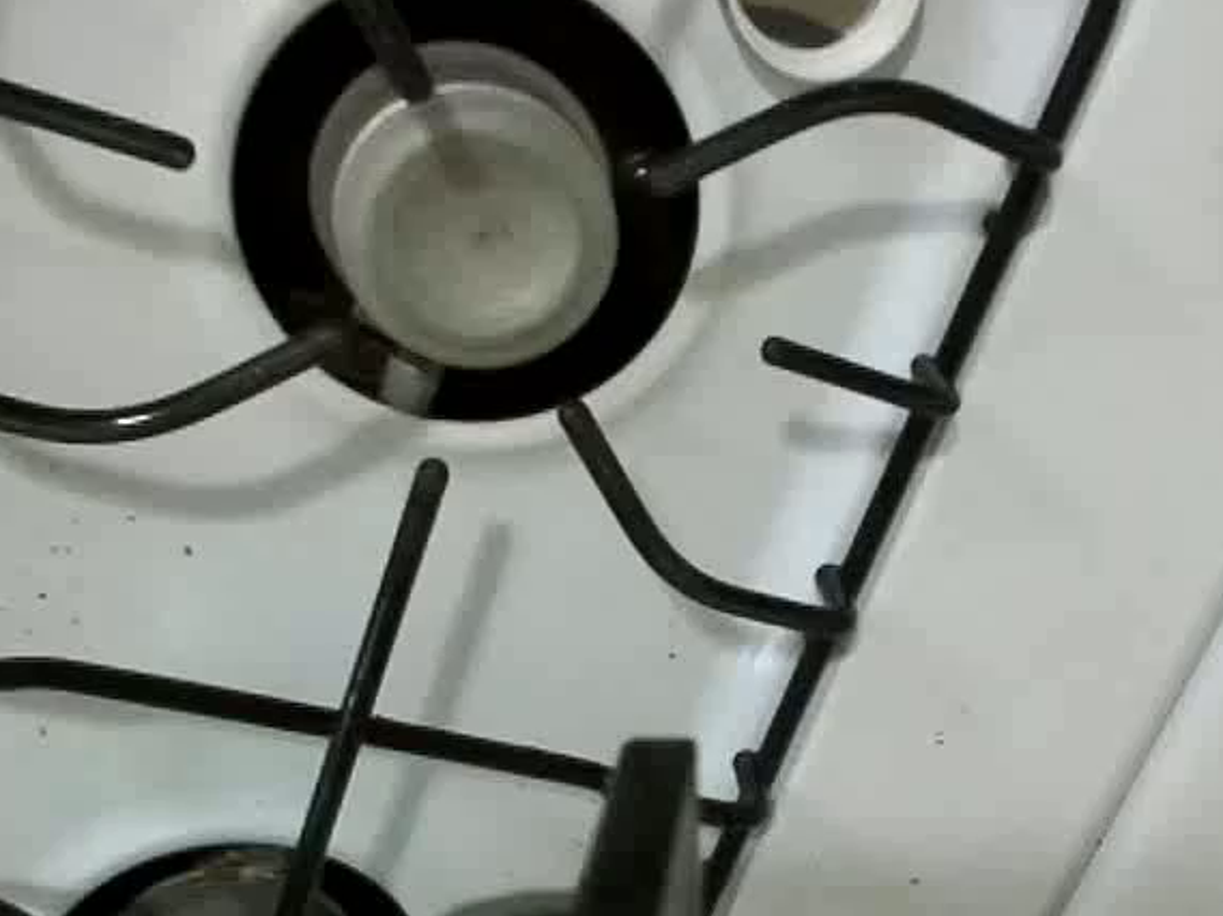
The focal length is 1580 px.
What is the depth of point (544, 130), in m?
0.332
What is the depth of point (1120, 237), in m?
0.378
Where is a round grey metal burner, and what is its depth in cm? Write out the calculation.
Pixel: (456, 183)
Edge pixels: (333, 266), (602, 146)
Span in the image = sqrt((602 - 333)**2 + (266 - 146)**2) = 295 px
Actual span ~ 6.3 cm
Distance from the camera = focal length * actual span / span in the image = 1580 * 6.3 / 295 = 33.7 cm
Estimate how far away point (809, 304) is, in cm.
38.3
